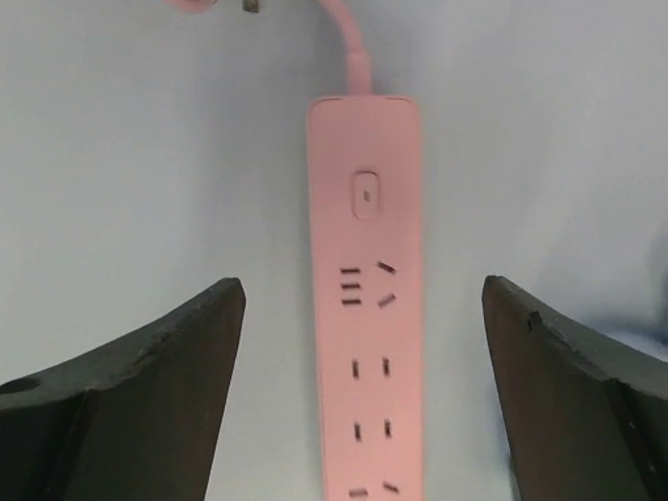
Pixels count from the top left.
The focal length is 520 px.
Checking the point at 159,193 against the point at 588,412, the farther from the camera turns out to be the point at 159,193.
Seen from the camera, the point at 480,434 lies at a depth of 26 centimetres.
From the viewpoint of this photo, the point at 637,333 is 25 centimetres away.
The z-distance from the camera to the point at 417,72 is 22 centimetres.
The distance separating the point at 159,193 and the point at 480,434 is roughly 19 centimetres.
Measured in 3D, the distance from the point at 588,412 to the point at 637,333 is 20 centimetres.
The range from the camera to the point at 451,176 is 23 centimetres.
